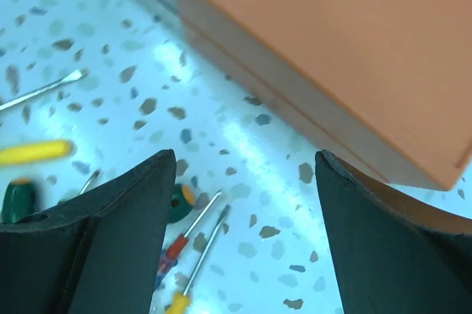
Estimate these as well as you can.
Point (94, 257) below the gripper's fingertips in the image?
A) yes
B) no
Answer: A
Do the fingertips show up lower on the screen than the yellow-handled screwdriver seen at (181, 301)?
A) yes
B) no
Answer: B
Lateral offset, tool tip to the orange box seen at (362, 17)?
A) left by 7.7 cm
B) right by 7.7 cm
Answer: B
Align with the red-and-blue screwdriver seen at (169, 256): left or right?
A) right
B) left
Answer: B
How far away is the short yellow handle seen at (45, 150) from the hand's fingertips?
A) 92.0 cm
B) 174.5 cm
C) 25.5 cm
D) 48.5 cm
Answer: C
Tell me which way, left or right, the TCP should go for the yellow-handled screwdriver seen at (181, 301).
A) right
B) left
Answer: B
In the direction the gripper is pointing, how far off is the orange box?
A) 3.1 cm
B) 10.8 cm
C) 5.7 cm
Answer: B
